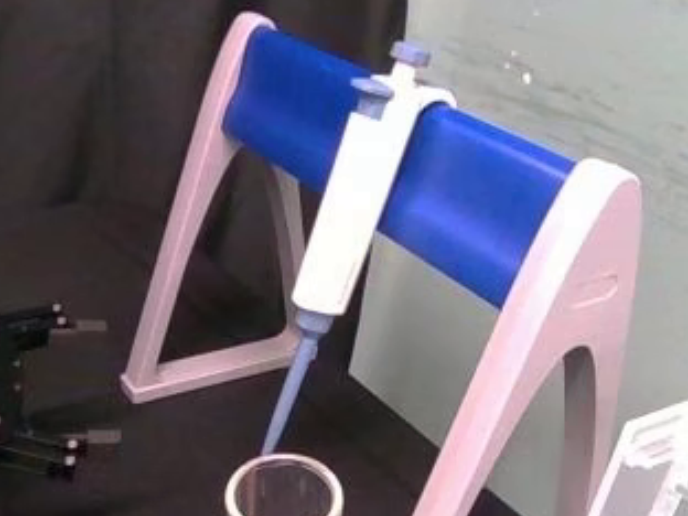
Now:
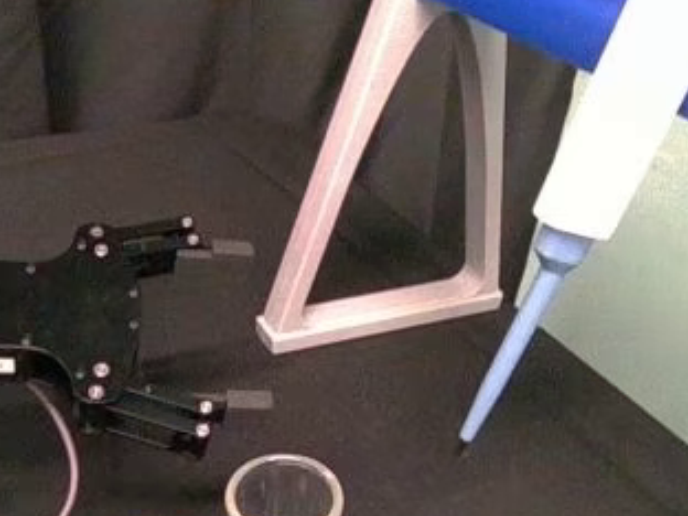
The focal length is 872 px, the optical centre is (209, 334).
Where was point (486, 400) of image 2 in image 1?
[274, 432]
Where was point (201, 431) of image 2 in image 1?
[69, 461]
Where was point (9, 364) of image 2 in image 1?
out of view
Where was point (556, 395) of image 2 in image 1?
[353, 423]
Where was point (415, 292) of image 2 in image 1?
[246, 349]
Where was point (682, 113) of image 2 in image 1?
[379, 230]
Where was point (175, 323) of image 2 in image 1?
[54, 382]
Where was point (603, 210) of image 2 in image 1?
[336, 295]
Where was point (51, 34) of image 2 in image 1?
out of view
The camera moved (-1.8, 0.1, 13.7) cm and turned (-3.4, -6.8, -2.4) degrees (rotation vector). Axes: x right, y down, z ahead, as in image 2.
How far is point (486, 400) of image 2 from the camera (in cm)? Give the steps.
In image 1: (274, 432)
Lens distortion: small
Corrected for the turn = (274, 432) rotated by (3.4, 6.8, 2.4) degrees = (376, 386)
Parallax in x = 376 − 486 = -110 px
Pixels from centre = 376 − 209 = 167 px
Depth = (focal length × move right − pixels from centre × move ahead) ÷ parallax = (872 × (-1.8) − 167 × 13.7) ÷ (-110) = (-1569.6 − 2287.9) ÷ (-110) = -3857.5 ÷ (-110) = 35.1 cm
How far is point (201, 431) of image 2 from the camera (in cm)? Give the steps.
In image 1: (69, 461)
Lens distortion: small
Corrected for the turn = (69, 461) rotated by (3.4, 6.8, 2.4) degrees = (170, 404)
Parallax in x = 170 − 201 = -31 px
Pixels from centre = 170 − 209 = -39 px
Depth = (focal length × move right − pixels from centre × move ahead) ÷ parallax = (872 × (-1.8) − (-39) × 13.7) ÷ (-31) = (-1569.6 − (-534.3)) ÷ (-31) = -1035.3 ÷ (-31) = 33.4 cm
